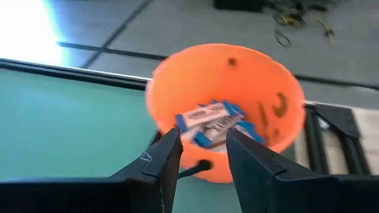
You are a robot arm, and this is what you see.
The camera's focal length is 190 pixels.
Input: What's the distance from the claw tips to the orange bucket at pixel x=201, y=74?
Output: Estimated at 200 mm.
